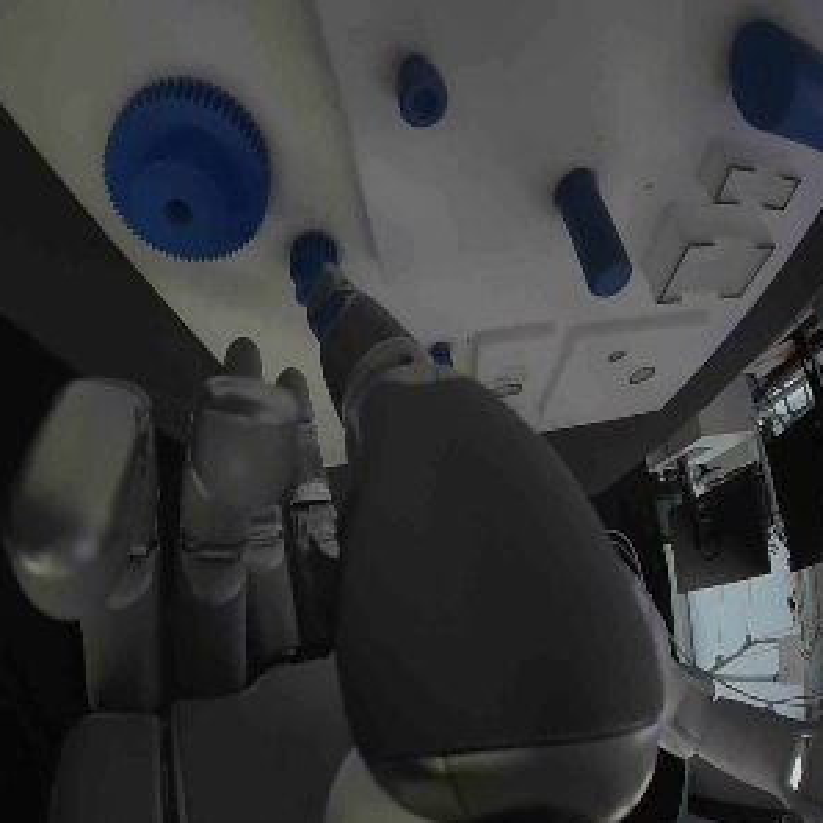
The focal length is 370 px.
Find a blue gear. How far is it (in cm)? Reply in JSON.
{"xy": [180, 164], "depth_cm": 9.6}
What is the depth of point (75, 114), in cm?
8.6
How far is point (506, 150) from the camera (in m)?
0.105
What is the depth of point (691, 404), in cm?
33.1
